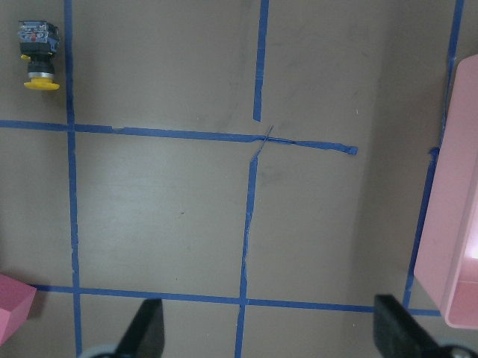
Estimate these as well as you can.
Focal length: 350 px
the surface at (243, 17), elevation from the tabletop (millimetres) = 0
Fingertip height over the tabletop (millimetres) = 308
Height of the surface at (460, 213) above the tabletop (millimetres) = 79
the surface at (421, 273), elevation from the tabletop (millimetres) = 25
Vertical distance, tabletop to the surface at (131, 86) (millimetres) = 0
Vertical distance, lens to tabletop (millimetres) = 453
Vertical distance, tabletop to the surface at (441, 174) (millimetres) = 20
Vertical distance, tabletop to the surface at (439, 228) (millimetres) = 45
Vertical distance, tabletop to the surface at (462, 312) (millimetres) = 71
